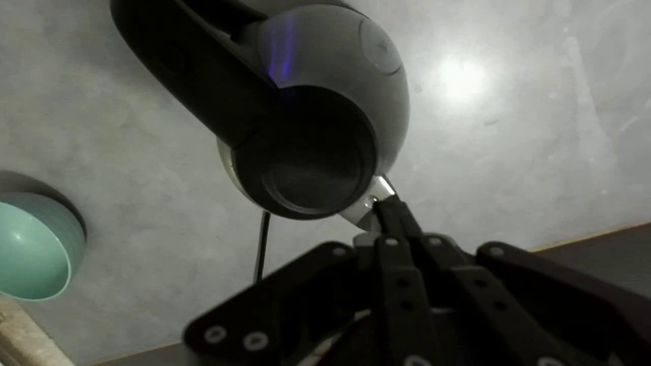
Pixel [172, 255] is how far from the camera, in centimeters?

52.2

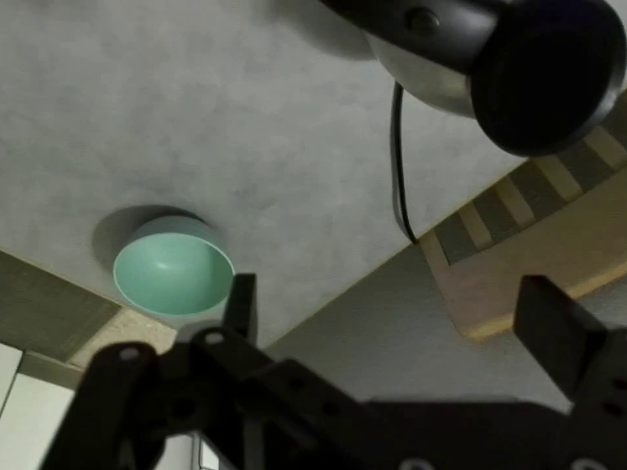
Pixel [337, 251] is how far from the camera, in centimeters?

69.6

